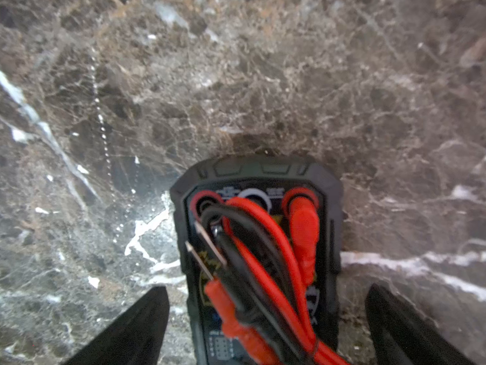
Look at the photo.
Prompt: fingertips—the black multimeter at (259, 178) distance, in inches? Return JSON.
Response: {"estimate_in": 2.1}

